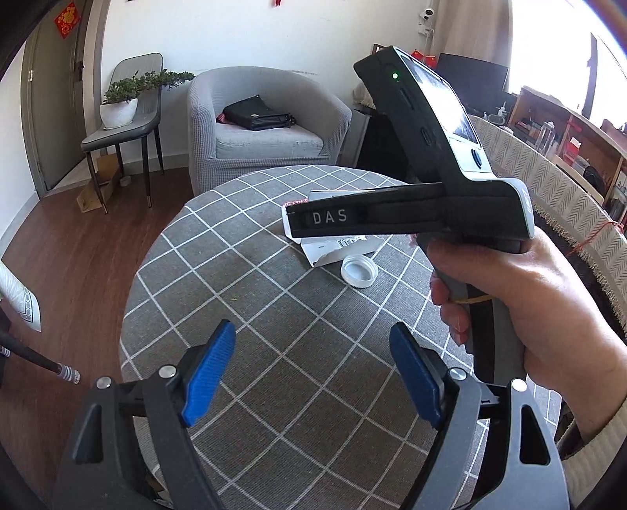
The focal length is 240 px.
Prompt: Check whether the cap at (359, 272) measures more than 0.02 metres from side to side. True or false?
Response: true

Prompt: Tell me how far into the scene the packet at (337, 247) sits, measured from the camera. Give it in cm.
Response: around 22.3 centimetres

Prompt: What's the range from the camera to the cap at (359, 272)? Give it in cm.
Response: around 20.7 centimetres

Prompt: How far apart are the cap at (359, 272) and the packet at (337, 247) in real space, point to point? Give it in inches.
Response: around 1.3 inches

